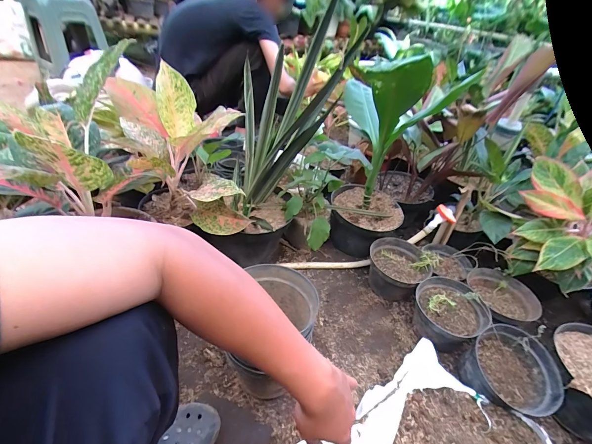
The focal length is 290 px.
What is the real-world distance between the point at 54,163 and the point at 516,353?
1004 mm

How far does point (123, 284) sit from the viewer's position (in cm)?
21.3

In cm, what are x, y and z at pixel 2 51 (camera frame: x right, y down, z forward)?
(-191.0, -111.2, 185.7)

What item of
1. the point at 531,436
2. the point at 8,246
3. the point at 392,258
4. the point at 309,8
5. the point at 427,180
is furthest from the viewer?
the point at 309,8

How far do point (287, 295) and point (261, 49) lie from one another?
32.65 inches

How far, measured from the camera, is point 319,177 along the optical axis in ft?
2.659

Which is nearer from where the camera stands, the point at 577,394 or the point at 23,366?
the point at 23,366

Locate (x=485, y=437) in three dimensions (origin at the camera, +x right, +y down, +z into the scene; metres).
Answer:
(0.366, 0.415, 0.550)

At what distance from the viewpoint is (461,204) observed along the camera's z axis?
854 mm

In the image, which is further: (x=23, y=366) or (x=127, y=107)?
(x=127, y=107)

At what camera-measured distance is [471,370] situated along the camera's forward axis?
2.108ft

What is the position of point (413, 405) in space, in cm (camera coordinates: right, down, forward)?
(22.1, 34.6, 53.8)

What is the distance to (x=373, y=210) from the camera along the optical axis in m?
0.939

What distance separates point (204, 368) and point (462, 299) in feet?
2.178

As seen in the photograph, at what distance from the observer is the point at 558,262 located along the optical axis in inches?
26.23

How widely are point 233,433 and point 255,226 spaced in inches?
17.66

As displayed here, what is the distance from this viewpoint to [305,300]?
0.575 meters

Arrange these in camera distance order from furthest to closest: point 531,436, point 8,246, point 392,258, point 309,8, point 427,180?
point 309,8 → point 427,180 → point 392,258 → point 531,436 → point 8,246

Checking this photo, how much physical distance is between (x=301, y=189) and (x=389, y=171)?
1.261 feet

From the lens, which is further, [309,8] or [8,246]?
[309,8]

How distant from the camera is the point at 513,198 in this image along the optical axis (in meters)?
1.055

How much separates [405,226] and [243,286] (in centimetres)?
93.0

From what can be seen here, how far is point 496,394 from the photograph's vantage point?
23.12 inches
